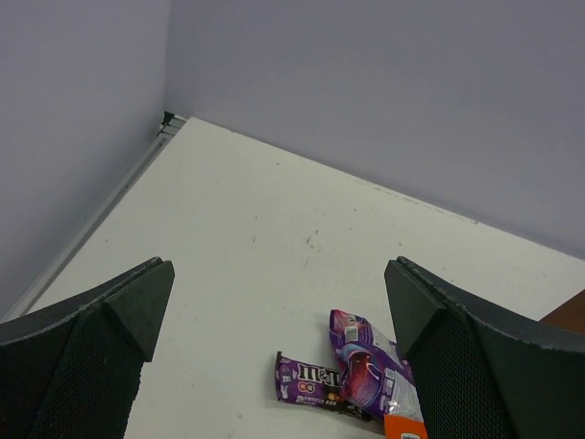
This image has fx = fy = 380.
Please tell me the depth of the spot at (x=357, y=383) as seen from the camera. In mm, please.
About 423 millimetres from the camera.
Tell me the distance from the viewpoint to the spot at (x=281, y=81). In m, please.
Approximately 0.707 metres.
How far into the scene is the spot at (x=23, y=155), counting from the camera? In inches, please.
I'd estimate 16.2 inches.
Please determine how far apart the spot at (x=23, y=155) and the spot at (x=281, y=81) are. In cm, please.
Just about 44.7 centimetres.
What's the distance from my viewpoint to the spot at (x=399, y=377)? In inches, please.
17.9 inches from the camera.
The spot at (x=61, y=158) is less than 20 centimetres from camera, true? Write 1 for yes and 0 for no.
0
